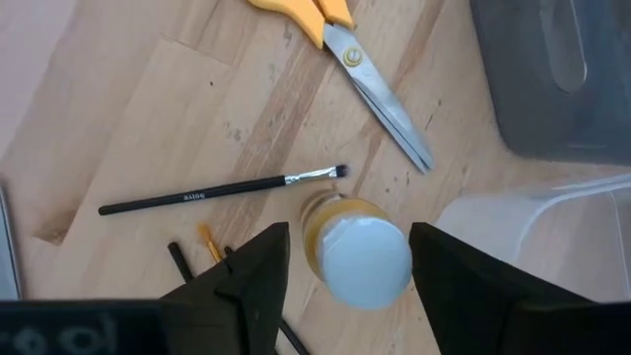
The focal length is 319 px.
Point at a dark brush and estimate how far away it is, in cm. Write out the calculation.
Pixel: (213, 195)
Opposite edges: (98, 211), (348, 169)
Size in pixels = sqrt((348 - 98)^2 + (211 - 169)^2) = 254 px
Physical size ≈ 14.2 cm
Distance = focal length * physical size / size in pixels = 319 * 14.2 / 254 = 17.8 cm
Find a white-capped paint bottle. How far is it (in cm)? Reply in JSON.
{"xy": [357, 253], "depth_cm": 8.8}
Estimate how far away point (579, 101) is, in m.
0.13
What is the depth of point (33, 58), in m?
0.17
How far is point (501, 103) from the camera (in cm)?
18.7
